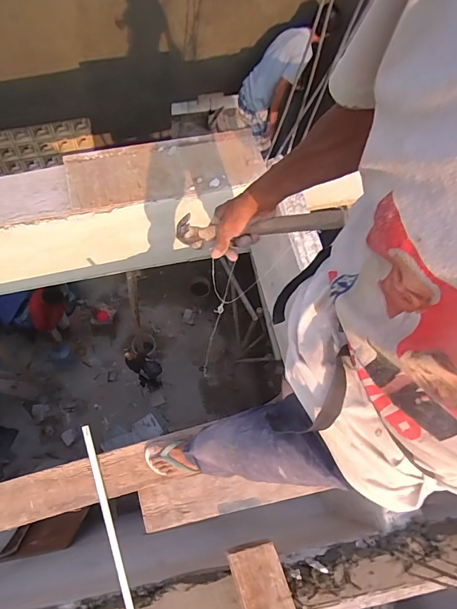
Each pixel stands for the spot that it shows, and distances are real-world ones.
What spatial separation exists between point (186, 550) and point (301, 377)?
6.537 feet

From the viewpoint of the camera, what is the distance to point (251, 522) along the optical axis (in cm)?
215.9

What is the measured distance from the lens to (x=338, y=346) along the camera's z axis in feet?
1.61

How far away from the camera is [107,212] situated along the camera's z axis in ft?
5.70

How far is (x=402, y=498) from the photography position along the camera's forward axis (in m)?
0.48

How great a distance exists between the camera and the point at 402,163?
0.892 ft

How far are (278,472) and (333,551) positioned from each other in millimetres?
888

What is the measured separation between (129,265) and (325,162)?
175.1 cm

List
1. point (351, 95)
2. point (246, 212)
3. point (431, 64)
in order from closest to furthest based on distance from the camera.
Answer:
point (431, 64) < point (351, 95) < point (246, 212)

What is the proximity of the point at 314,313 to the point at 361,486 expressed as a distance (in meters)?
0.22

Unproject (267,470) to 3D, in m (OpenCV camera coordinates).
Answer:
(0.060, 0.278, 0.642)

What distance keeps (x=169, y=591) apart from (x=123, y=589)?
0.15 m

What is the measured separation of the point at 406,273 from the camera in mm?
299

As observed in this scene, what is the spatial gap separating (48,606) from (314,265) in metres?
1.34

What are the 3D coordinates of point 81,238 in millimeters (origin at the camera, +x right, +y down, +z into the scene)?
(-720, -313, 1852)

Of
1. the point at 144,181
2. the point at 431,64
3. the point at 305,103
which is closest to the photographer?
the point at 431,64

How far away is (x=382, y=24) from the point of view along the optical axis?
336 millimetres

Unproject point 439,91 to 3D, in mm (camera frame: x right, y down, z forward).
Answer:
(106, -109, 243)

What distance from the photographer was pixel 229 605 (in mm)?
1121

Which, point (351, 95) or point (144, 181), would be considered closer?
point (351, 95)

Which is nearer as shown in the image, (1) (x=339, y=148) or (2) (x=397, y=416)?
(2) (x=397, y=416)

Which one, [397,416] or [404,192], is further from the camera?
[397,416]

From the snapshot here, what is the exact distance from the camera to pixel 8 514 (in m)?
1.09
